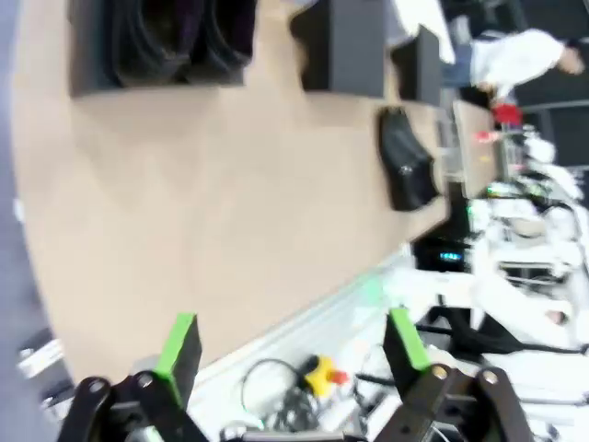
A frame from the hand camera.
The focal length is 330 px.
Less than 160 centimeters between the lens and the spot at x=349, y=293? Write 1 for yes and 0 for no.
1
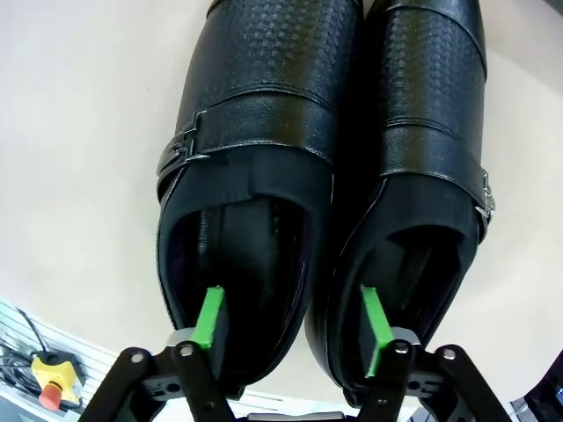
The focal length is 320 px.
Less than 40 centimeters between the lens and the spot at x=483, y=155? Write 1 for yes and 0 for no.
1
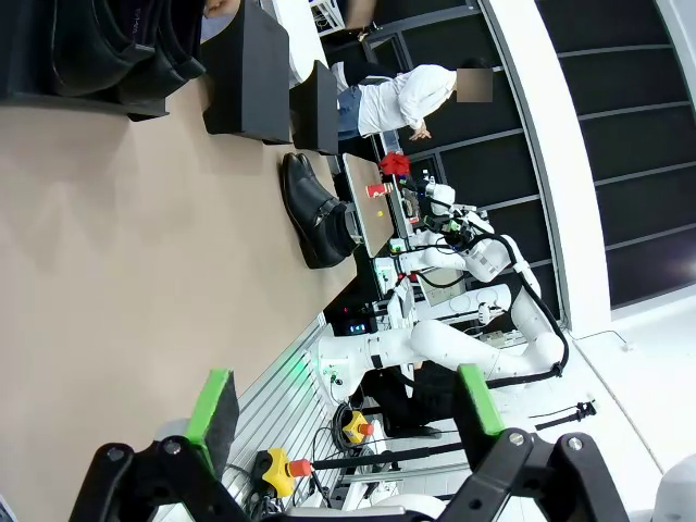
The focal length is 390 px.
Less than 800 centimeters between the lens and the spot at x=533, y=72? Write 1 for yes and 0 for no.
1
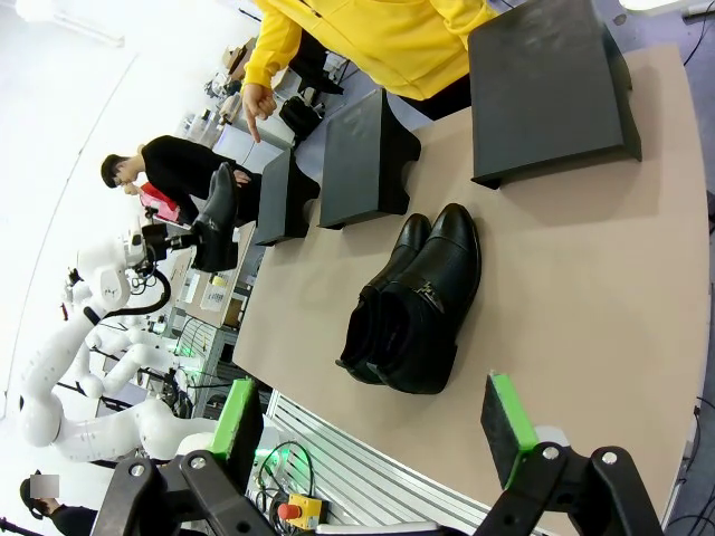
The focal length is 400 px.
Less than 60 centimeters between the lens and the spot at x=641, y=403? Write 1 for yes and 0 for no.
1
